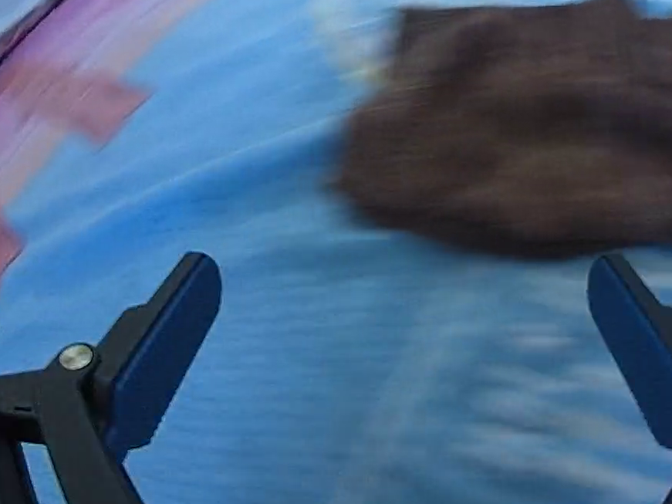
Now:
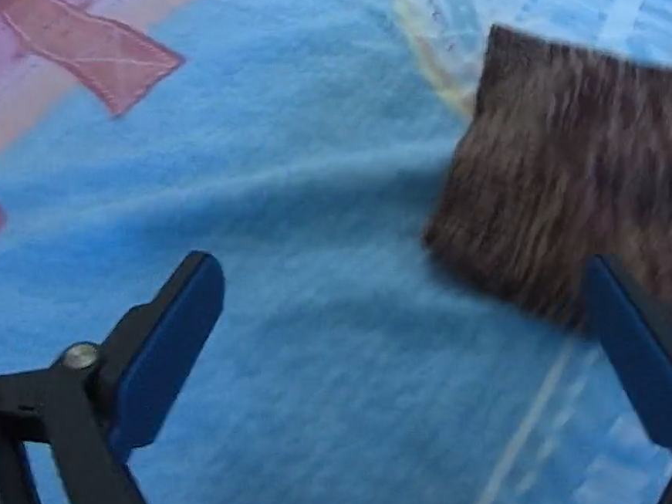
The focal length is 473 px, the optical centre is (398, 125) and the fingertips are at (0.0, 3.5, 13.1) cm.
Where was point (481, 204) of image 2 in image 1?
[382, 154]
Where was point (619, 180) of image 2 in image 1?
[516, 111]
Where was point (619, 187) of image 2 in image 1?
[516, 117]
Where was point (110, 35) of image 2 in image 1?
[93, 87]
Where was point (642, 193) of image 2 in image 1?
[539, 118]
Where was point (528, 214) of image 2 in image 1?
[426, 154]
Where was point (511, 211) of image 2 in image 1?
[409, 154]
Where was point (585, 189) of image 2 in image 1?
[482, 124]
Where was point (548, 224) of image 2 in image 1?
[446, 159]
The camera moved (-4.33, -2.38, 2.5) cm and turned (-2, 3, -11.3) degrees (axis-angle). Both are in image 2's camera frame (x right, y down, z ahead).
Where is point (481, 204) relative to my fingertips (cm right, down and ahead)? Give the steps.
In image 1: (382, 154)
Lens distortion: small
Corrected for the turn = (382, 154) rotated by (2, -3, 11.3) degrees = (354, 131)
Disparity in x = 354 − 481 = -127 px
Pixels from centre = 354 − 398 = -44 px
Depth = (focal length × move right − pixels from centre × move ahead) ÷ disparity = (473 × (-4.33) − (-44) × 2.5) ÷ (-127) = (-2048.09 − (-110)) ÷ (-127) = -1938.09 ÷ (-127) = 15.3 cm
Right of the camera = (x − centre x) × depth ÷ focal length = (481 − 398) × 15.3 ÷ 473 = 2.7 cm
Down from the camera = (y − centre y) × depth ÷ focal length = (204 − 125) × 15.3 ÷ 473 = 2.6 cm
Offset = (right, down, depth) − fingertips = (2.7, 2.6, 15.3) − (0.0, 3.5, 13.1) = (2.7, -0.9, 2.2) cm
Is that point where the fingertips would close? no
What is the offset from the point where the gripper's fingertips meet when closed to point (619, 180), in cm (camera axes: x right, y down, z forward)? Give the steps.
In image 1: (516, 111)
Lens distortion: too large to triangulate
Depth ≈ 15.6 cm
Right of the camera ≈ 7.9 cm
Down from the camera ≈ 2.0 cm
Offset = (right, down, depth) − fingertips = (7.9, 2.0, 15.6) − (0.0, 3.5, 13.1) = (7.9, -1.5, 2.5) cm
Is that point where the fingertips would close? no
